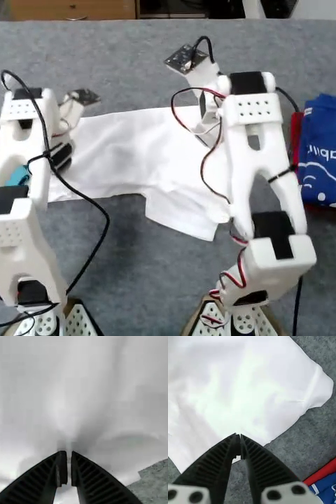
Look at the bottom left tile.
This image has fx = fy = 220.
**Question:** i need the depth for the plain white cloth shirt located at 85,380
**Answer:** 12.6cm.

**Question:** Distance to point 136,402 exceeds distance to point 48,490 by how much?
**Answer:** 3.2cm.

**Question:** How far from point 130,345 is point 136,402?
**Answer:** 3.4cm.

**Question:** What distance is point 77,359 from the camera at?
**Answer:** 12.0cm.

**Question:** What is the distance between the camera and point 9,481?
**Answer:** 15.3cm.

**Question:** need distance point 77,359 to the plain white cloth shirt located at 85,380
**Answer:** 1.3cm.

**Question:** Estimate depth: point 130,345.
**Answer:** 12.0cm.

